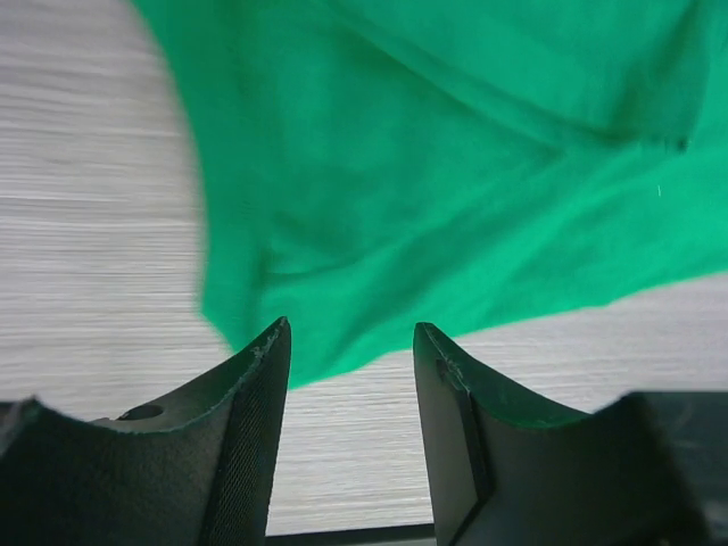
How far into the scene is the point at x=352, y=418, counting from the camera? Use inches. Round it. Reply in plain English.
From where the picture was taken, the point at x=352, y=418 is about 10in away.
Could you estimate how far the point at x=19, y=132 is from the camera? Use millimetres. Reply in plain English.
The point at x=19, y=132 sits 154mm from the camera.
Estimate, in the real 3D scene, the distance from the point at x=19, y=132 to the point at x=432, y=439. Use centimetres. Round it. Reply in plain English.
Measured point to point, the point at x=19, y=132 and the point at x=432, y=439 are 17cm apart.
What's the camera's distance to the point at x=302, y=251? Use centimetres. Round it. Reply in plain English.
Along the camera's viewing axis, the point at x=302, y=251 is 19cm out.
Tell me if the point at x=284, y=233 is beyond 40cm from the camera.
no
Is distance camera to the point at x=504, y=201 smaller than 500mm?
yes
